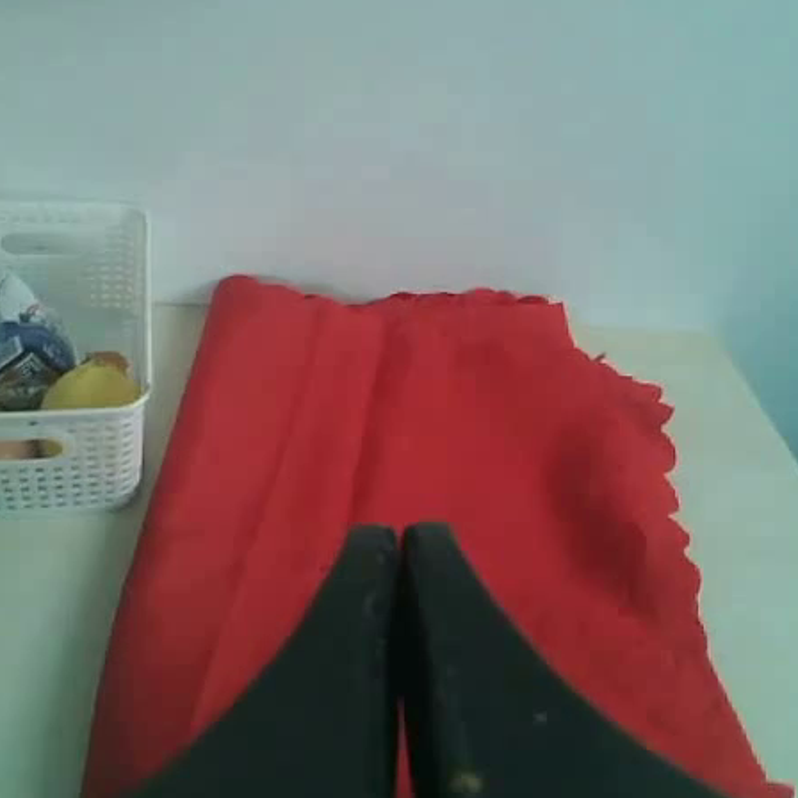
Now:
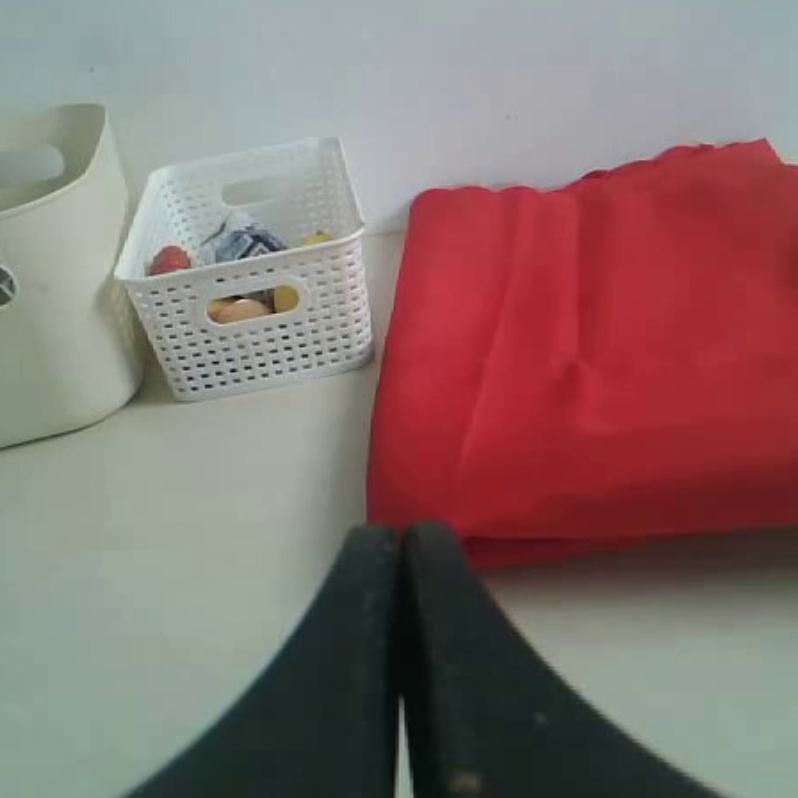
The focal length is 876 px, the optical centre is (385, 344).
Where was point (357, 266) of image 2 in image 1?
[133, 426]
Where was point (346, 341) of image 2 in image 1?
[109, 486]
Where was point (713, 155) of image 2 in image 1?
[512, 310]
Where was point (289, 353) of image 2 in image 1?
[42, 492]
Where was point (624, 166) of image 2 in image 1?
[430, 295]
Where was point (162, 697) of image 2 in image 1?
out of view
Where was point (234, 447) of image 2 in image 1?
out of view
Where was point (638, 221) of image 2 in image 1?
[432, 374]
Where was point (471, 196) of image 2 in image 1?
[277, 299]
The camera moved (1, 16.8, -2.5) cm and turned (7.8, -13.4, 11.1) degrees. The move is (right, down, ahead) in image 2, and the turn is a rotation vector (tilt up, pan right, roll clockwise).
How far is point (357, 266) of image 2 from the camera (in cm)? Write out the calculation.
Same point in image 1: (133, 426)
Lens distortion: small
Without the rotation = (133, 426) rotated by (-7.8, 13.4, -11.1) degrees = (372, 570)
Disparity in y = 570 - 266 = 304 px
Pixels from centre = 570 - 344 = 226 px
Depth = (focal length * move down - pixels from centre * move ahead) / disparity = (876 * 16.8 - 226 * (-2.5)) / 304 = (14716.8 - (-565)) / 304 = 15281.8 / 304 = 50.3 cm
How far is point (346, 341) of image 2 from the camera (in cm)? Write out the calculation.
Same point in image 1: (109, 486)
Lens distortion: small
Without the rotation = (109, 486) rotated by (-7.8, 13.4, -11.1) degrees = (359, 634)
Disparity in y = 634 - 341 = 293 px
Pixels from centre = 634 - 344 = 290 px
Depth = (focal length * move down - pixels from centre * move ahead) / disparity = (876 * 16.8 - 290 * (-2.5)) / 293 = (14716.8 - (-725)) / 293 = 15441.8 / 293 = 52.7 cm
